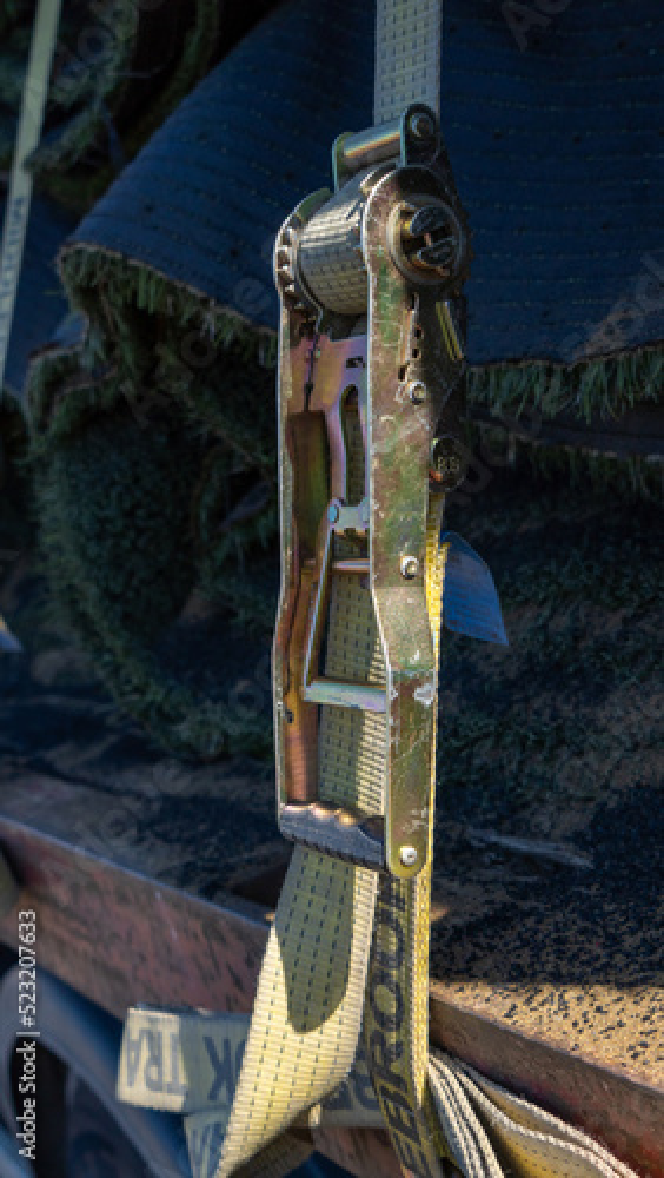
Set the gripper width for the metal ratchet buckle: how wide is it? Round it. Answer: 8cm
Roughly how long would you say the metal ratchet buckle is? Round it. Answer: 34cm
